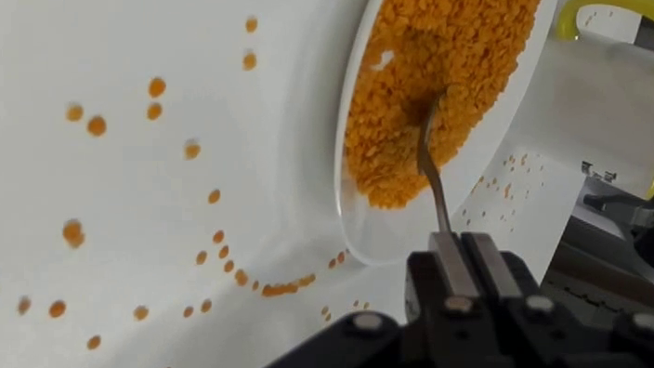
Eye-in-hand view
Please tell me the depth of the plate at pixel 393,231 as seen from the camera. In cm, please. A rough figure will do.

29

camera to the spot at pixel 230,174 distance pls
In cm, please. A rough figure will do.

19

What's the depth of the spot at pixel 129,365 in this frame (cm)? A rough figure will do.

19

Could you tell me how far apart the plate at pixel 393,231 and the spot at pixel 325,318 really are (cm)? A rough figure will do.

5

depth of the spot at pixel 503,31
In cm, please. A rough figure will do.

27

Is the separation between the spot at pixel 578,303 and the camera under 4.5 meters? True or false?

true

